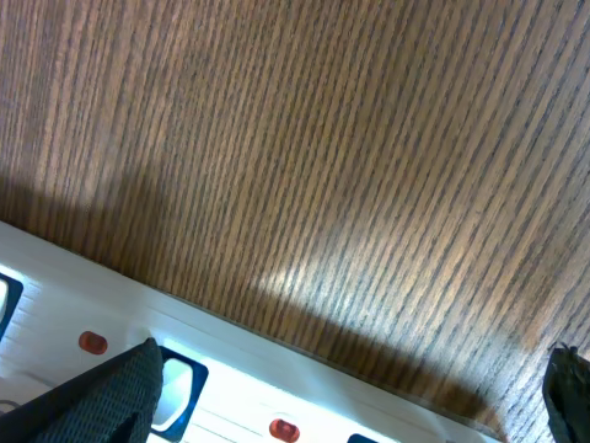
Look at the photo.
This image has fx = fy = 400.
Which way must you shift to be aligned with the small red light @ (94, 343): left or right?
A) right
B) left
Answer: B
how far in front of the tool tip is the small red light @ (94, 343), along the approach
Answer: 0.7 cm
